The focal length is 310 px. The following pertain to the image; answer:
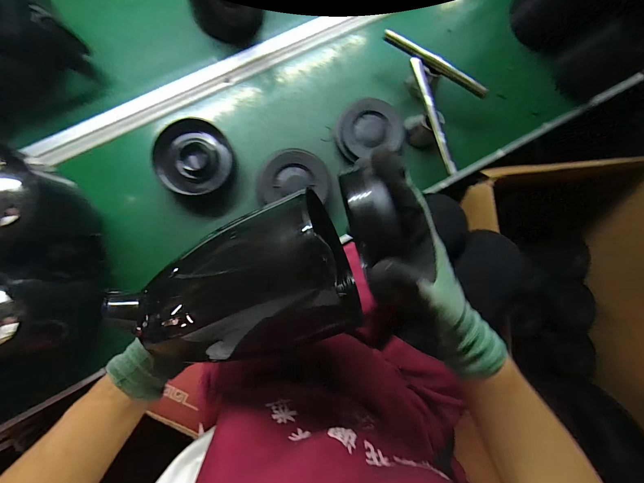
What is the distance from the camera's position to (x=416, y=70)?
0.517m

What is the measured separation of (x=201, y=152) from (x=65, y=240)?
0.221m

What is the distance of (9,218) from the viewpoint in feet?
1.172

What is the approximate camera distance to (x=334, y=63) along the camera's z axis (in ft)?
1.845

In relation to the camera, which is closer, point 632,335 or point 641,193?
point 641,193

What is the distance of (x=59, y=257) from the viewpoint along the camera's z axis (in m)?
0.398

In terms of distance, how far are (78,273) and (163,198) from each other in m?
0.164

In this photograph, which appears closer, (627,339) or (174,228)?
(174,228)

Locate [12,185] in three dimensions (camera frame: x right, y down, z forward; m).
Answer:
(-0.350, -0.064, 0.352)

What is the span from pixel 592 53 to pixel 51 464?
91.6 cm

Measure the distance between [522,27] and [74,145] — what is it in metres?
0.806

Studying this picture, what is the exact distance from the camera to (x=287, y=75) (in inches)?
21.85

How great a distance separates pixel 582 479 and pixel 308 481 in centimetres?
24.2

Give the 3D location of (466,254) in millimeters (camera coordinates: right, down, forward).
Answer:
(247, 22, 532)

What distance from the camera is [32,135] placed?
503 mm

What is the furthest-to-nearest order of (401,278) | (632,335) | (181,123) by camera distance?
(632,335) → (181,123) → (401,278)

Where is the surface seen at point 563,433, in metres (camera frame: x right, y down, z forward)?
(0.211, 0.167, 0.270)

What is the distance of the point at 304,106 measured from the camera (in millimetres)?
560

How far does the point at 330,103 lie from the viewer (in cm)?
56.3

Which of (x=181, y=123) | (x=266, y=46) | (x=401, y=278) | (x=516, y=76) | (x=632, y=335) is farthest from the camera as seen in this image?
(x=632, y=335)

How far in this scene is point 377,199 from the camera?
22.7cm

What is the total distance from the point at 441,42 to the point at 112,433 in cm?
77.8

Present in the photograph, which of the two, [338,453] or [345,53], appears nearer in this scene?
[338,453]
